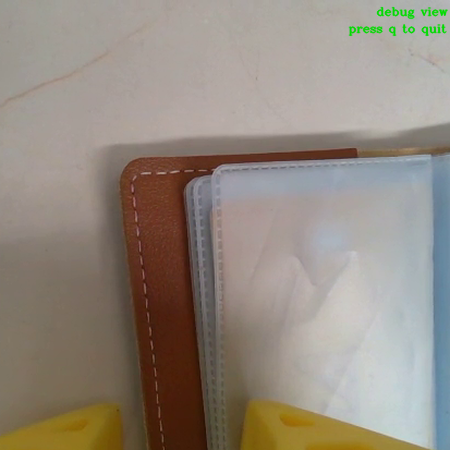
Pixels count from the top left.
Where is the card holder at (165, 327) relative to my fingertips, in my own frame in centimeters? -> Left by 0.4cm, up by 2.0cm and forward by 0.7cm.
